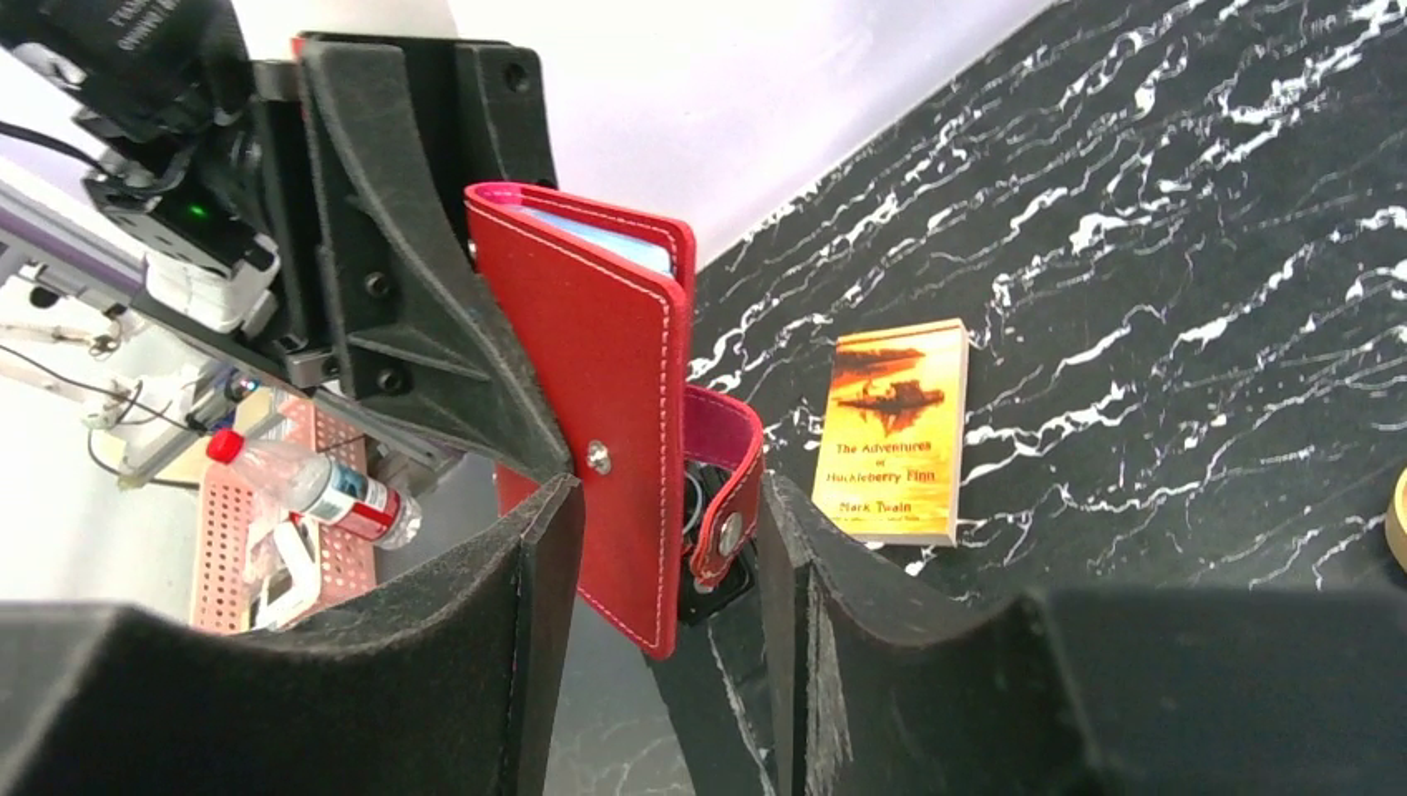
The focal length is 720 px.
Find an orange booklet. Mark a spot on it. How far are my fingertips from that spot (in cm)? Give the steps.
Where the fingertips would meet: at (666, 490), depth ≈ 14.9 cm
Orange booklet: at (891, 438), depth ≈ 54.3 cm
Forward = object depth - fingertip depth = 54.3 - 14.9 = 39.4 cm
Right of the fingertips ≈ 14.9 cm
Down from the fingertips ≈ 0.7 cm
Straight-line distance = sqrt(forward^2 + right^2 + down^2) = sqrt(39.4^2 + 14.9^2 + 0.7^2) = 42.1 cm
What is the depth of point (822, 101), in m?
0.759
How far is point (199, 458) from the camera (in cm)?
128.9
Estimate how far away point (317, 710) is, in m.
0.048
